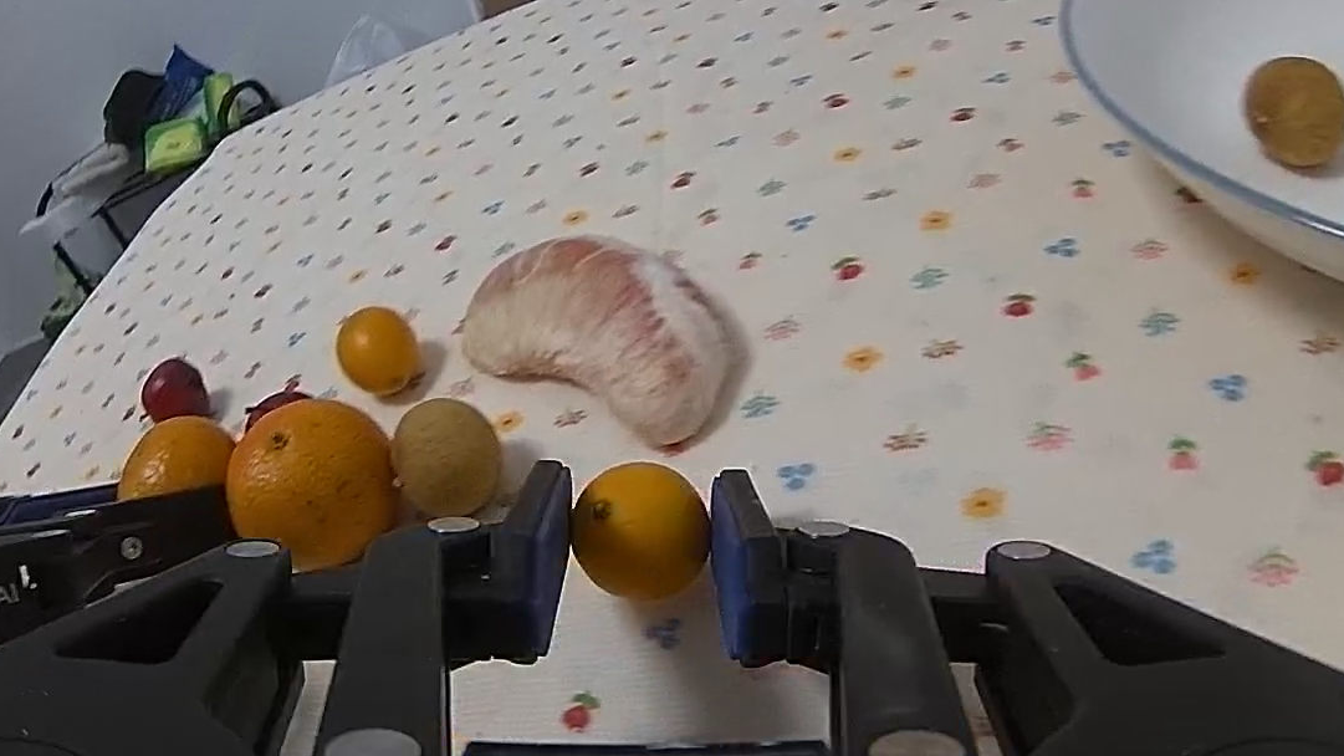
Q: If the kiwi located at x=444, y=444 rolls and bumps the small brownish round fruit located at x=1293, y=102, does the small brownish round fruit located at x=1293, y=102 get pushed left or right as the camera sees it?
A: right
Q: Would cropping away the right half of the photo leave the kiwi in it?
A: yes
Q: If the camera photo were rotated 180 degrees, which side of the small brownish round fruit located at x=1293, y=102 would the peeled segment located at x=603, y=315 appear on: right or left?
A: right
